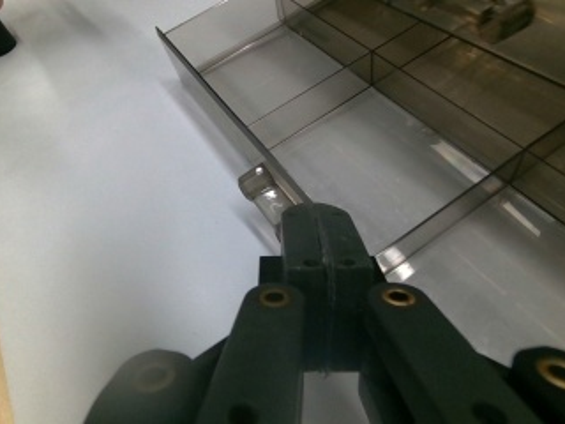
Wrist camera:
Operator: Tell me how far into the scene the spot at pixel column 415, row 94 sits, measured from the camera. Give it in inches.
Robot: Looks like 6.3in.
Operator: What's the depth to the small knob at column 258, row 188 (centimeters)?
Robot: Somewhere near 11.8cm.
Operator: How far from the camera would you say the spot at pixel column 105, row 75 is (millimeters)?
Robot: Somewhere near 220mm.
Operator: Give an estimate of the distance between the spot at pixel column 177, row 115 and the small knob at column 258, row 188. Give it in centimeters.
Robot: I'd say 9.2cm.
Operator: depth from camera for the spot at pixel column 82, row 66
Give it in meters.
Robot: It's about 0.229m away.
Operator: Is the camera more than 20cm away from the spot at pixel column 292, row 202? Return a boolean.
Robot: False
